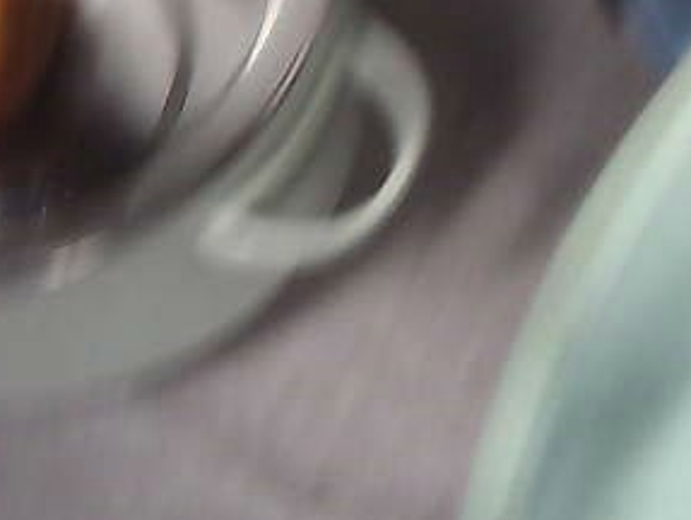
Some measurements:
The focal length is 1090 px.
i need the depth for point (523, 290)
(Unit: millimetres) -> It's about 408mm away.
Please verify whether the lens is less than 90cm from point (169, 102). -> Yes.
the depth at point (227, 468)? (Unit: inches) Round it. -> Roughly 15in.
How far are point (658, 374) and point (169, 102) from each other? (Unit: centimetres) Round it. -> Close to 28cm.
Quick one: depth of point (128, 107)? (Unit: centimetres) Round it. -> About 39cm from the camera.
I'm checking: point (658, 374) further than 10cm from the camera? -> Yes.
